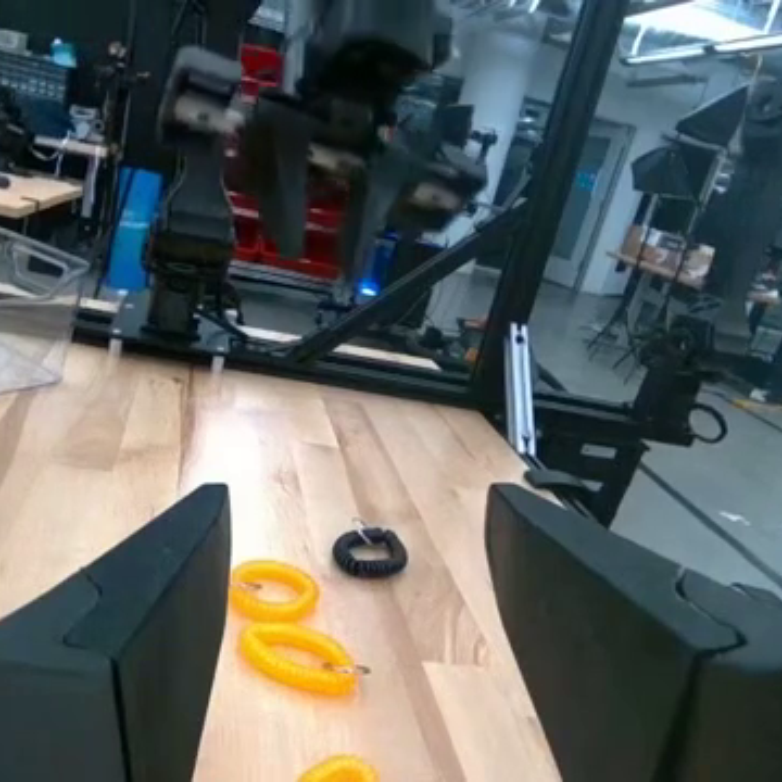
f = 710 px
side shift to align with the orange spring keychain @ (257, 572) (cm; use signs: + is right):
-4
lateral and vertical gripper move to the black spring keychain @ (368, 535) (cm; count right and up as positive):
[4, -20]
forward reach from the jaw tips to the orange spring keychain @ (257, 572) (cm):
26
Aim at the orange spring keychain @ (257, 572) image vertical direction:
down
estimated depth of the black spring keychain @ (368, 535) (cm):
48
